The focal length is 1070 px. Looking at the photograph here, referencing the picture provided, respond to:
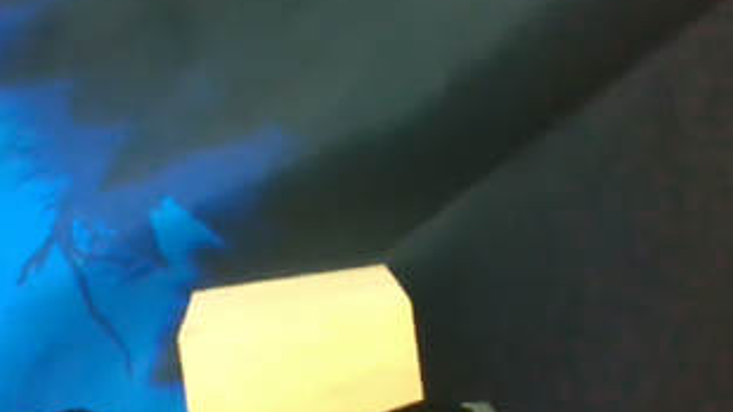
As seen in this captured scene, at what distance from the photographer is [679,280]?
345mm

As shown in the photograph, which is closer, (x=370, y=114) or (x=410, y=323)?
(x=410, y=323)

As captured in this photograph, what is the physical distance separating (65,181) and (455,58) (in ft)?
0.413

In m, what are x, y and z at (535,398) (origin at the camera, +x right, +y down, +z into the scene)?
(0.052, 0.059, 0.345)

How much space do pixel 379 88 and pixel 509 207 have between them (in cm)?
5.4

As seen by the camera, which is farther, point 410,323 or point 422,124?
point 422,124

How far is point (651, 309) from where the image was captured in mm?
345

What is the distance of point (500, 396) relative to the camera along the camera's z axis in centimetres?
34.4

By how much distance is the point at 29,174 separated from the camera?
1.053 feet

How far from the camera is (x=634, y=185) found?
1.114ft

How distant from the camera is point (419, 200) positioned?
1.095 feet

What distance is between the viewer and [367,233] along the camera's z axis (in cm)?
33.4

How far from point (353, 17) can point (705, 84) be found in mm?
110

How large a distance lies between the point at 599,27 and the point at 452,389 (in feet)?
0.396

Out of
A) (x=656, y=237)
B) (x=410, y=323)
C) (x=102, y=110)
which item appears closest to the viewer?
(x=410, y=323)

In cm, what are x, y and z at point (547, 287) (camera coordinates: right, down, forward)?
(5.6, 2.5, 34.1)

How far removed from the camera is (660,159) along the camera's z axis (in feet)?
1.113

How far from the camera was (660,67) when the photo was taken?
336 millimetres

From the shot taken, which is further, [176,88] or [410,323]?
[176,88]

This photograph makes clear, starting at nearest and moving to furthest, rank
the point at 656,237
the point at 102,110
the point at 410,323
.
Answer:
the point at 410,323, the point at 102,110, the point at 656,237

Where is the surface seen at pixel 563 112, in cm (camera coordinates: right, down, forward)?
(6.1, -2.9, 33.5)

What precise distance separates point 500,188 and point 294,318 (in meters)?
0.088

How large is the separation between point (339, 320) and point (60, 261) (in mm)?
98
